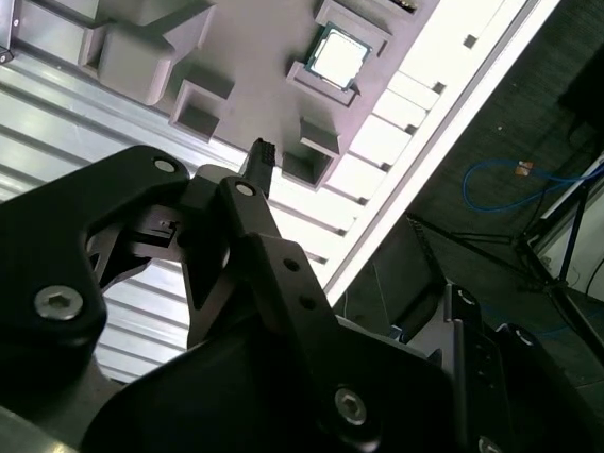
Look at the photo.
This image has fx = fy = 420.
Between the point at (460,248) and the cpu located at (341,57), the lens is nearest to the cpu located at (341,57).
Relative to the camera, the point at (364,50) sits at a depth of 0.307 m.
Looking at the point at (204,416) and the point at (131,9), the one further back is the point at (131,9).
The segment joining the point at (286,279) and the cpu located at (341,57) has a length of 0.265 m.
